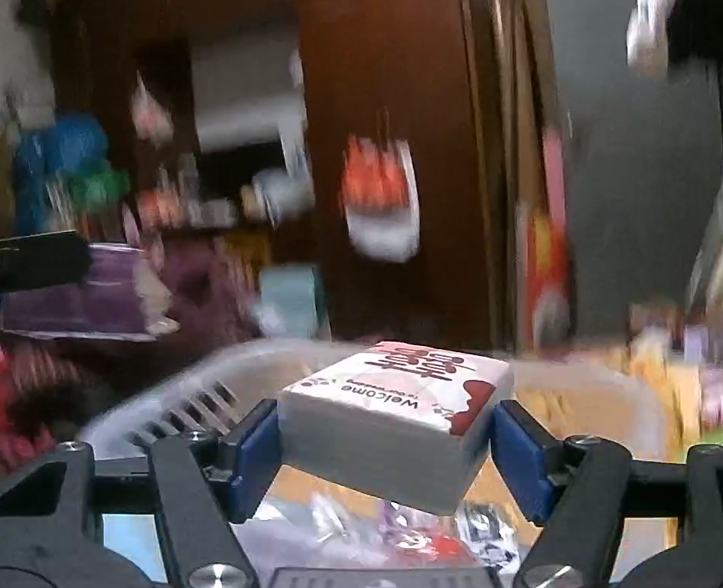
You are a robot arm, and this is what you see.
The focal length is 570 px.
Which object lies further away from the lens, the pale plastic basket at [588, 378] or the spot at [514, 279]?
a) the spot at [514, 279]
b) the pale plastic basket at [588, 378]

a) the spot at [514, 279]

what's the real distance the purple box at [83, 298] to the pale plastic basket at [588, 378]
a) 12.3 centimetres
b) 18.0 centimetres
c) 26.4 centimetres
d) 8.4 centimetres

c) 26.4 centimetres

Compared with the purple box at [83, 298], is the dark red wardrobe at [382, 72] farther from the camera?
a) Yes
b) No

a) Yes

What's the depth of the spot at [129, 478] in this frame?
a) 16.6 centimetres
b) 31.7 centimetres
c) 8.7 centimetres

c) 8.7 centimetres

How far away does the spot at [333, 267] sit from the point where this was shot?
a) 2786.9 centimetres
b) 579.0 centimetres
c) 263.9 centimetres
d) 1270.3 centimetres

c) 263.9 centimetres

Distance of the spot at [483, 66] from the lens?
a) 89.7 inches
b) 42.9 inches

a) 89.7 inches

